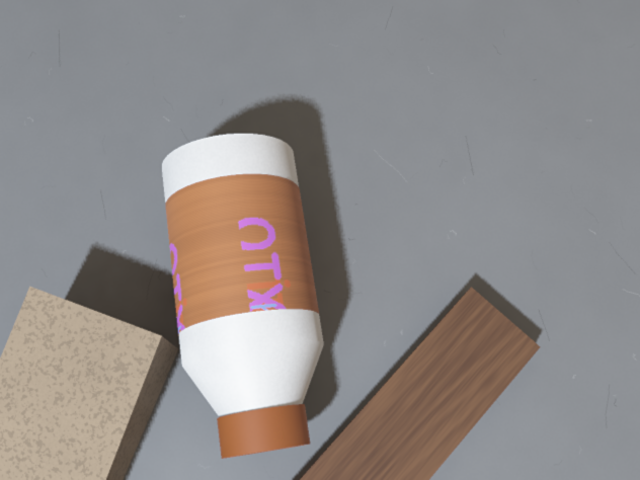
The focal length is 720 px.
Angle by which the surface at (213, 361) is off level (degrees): 42°
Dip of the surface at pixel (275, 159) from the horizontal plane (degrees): 46°
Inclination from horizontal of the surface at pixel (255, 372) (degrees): 29°
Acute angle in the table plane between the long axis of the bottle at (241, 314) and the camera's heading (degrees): 12°
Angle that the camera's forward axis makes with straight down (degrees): 16°
